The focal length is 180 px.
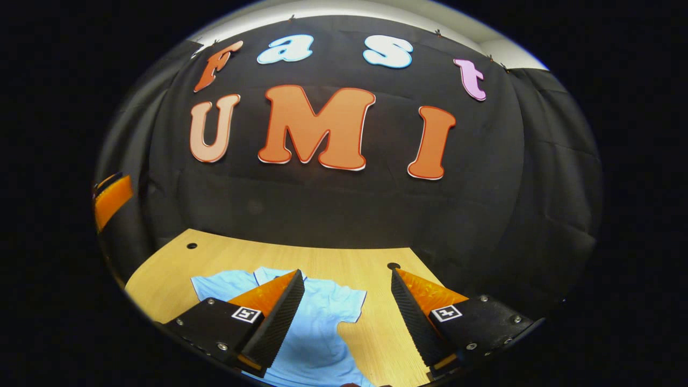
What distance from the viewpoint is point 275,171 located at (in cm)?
53.0

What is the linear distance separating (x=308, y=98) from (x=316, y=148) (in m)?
0.20

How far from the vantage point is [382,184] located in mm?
567

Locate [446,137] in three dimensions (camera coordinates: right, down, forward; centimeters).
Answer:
(36.9, -25.2, 50.9)

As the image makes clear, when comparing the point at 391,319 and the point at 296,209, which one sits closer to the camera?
the point at 391,319

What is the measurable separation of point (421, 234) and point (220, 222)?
85.9 centimetres

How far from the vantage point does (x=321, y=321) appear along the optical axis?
281 millimetres

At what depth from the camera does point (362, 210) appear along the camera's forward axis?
603 millimetres

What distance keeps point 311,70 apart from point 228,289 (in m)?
0.80

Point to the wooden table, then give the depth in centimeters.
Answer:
[226,252], 49.7 centimeters

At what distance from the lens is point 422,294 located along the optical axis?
93 mm

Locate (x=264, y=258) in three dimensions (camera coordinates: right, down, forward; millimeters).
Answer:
(-286, 240, 527)

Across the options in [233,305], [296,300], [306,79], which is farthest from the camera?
[306,79]

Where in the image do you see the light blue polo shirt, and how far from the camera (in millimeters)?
(322,317), 296 millimeters

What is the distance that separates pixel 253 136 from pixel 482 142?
0.89 meters

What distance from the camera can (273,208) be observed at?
580mm

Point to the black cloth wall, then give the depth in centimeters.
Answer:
(333, 209), 59.5 centimeters

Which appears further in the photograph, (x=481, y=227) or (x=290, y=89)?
(x=481, y=227)

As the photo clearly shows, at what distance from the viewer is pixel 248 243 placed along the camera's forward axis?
60.4 cm

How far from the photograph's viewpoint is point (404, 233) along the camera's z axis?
0.66 meters
